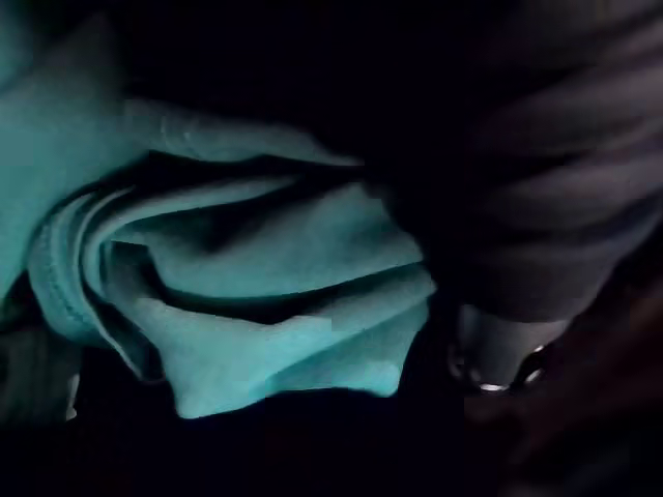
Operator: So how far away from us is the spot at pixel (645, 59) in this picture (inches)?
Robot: 2.6 inches
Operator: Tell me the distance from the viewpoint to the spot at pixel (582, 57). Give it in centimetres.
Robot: 6.5 centimetres
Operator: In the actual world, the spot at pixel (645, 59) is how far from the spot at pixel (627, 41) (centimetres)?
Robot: 0.7 centimetres
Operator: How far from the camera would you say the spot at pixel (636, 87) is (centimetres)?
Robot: 7.5 centimetres
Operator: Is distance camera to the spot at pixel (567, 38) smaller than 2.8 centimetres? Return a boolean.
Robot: false
